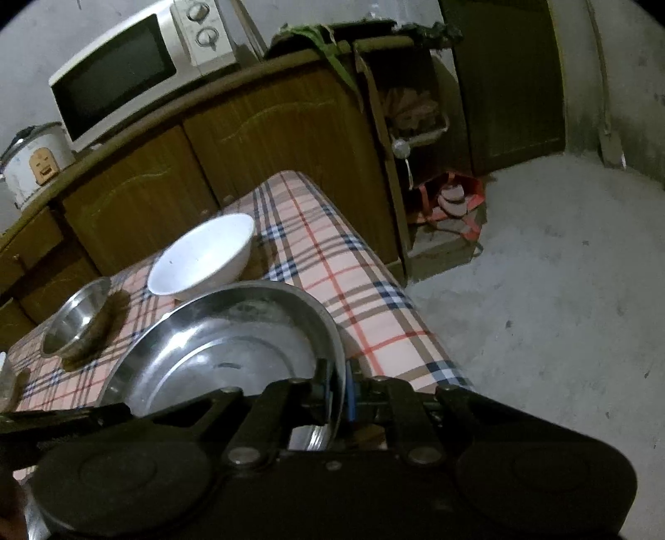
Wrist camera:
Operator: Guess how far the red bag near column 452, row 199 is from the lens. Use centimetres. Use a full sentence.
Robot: Looking through the camera, the red bag near column 452, row 199 is about 89.4 centimetres away.
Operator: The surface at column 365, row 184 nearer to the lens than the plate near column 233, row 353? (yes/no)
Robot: no
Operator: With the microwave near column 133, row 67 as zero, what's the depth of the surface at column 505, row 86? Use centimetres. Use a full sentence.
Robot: The depth gap between the microwave near column 133, row 67 and the farther surface at column 505, row 86 is 62.1 centimetres.
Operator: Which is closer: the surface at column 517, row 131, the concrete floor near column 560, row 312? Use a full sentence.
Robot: When the surface at column 517, row 131 and the concrete floor near column 560, row 312 are compared by distance to the camera, the closer is the concrete floor near column 560, row 312.
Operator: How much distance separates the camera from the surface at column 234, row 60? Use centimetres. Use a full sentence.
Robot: The estimated depth of the surface at column 234, row 60 from the camera is 50.7 centimetres.
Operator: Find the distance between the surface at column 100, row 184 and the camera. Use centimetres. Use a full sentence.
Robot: Measured from the camera, the surface at column 100, row 184 is 51.3 centimetres away.
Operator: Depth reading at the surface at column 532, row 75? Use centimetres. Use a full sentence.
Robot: From the lens, the surface at column 532, row 75 is about 104.4 centimetres away.
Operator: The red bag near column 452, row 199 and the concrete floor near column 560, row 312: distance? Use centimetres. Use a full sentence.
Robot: The Euclidean distance from the red bag near column 452, row 199 to the concrete floor near column 560, row 312 measures 47.5 centimetres.
